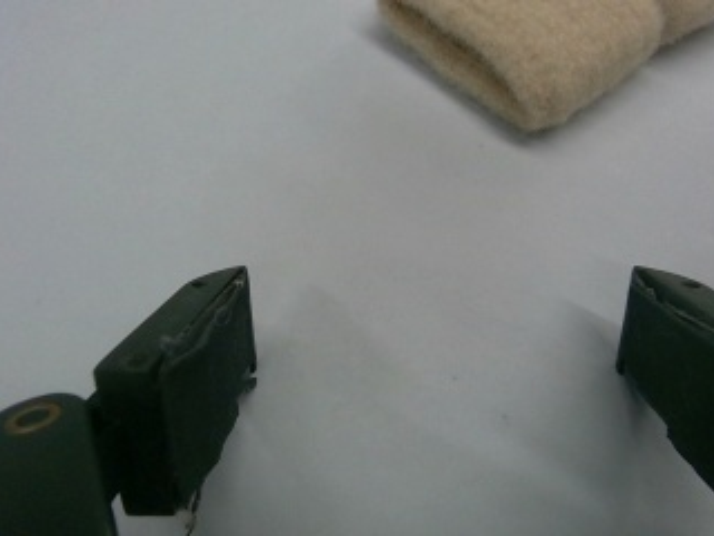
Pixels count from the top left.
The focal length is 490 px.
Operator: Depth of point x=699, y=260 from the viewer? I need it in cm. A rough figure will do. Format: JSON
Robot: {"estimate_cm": 12}
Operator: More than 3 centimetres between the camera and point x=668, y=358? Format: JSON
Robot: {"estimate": true}
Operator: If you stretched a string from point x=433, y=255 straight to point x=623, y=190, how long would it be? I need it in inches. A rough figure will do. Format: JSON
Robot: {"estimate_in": 2}
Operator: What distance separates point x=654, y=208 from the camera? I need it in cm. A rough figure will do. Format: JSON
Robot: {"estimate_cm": 12}
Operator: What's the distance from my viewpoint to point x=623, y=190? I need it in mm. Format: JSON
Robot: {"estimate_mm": 127}
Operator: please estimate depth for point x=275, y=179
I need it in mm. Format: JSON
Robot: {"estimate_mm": 138}
